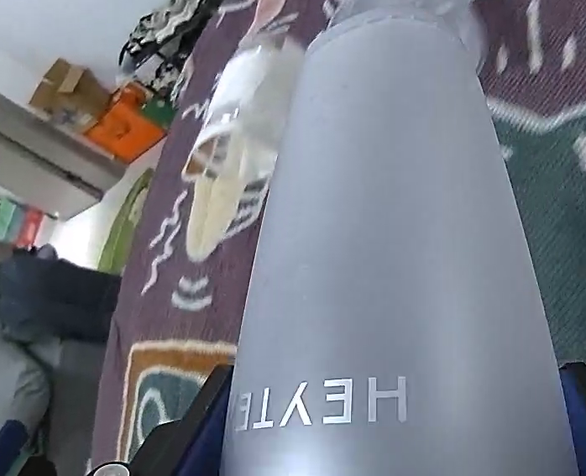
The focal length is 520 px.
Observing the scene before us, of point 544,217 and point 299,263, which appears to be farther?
point 544,217

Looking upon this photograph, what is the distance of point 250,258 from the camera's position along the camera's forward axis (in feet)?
1.168

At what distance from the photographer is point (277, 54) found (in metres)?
0.359

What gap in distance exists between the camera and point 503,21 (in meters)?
0.283

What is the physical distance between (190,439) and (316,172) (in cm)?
6.4

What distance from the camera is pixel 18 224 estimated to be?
346.1cm

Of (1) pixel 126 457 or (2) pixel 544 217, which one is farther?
(1) pixel 126 457

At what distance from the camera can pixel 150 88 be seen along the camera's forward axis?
2237 millimetres

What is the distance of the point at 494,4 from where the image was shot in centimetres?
29.5

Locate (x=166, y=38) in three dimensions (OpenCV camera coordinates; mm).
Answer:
(-524, -773, 1902)

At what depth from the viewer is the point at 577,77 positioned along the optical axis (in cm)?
22.9

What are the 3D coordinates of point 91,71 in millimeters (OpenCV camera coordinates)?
(-1083, -843, 2466)

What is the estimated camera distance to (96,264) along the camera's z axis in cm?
267.3

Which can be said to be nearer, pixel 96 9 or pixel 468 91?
pixel 468 91

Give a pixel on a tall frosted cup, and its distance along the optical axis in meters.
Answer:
(389,333), 0.086 meters

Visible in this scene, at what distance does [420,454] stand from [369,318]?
0.026m

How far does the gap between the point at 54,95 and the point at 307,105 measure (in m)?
2.728

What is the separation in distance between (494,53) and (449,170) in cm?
21.3
